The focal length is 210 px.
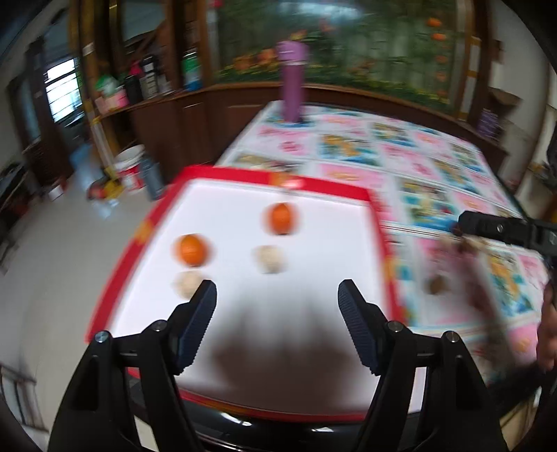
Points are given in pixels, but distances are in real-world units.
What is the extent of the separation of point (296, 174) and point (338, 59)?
1.193m

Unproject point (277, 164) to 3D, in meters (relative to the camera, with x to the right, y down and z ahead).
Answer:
(0.003, -0.108, 0.346)

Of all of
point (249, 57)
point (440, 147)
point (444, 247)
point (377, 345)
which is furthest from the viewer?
point (249, 57)

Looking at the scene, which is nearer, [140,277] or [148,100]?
[140,277]

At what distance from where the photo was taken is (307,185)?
269 millimetres

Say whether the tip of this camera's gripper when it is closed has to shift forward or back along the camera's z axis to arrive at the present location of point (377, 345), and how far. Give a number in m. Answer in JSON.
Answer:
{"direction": "back", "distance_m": 0.065}

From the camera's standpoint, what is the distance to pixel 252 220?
9.48 inches

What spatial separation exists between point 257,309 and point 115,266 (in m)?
1.298

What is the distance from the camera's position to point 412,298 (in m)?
0.179

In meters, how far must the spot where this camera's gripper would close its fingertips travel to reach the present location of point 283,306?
0.053

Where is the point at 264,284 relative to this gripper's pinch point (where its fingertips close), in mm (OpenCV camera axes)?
(-10, 15, 56)

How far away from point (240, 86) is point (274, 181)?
1160 mm

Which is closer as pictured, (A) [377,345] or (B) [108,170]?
(A) [377,345]

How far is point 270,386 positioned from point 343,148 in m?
0.411

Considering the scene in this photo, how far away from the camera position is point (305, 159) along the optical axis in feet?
1.177

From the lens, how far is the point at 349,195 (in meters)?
0.267

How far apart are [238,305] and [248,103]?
1.316m

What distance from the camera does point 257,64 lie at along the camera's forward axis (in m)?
1.020

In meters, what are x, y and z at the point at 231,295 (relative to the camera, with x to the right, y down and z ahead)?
(-0.039, 0.058, 0.177)

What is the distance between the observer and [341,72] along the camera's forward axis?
3.327 ft

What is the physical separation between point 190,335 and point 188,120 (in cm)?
145.7

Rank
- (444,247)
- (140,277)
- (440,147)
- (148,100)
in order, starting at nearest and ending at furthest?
1. (140,277)
2. (444,247)
3. (440,147)
4. (148,100)

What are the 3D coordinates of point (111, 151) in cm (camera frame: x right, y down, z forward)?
(-144.7, -68.7, 137.7)

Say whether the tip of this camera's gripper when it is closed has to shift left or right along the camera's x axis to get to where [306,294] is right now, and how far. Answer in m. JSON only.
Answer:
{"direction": "right", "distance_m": 0.027}

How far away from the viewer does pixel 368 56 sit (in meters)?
0.902

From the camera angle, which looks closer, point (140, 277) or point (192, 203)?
point (140, 277)

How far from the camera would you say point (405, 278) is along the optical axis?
196 millimetres
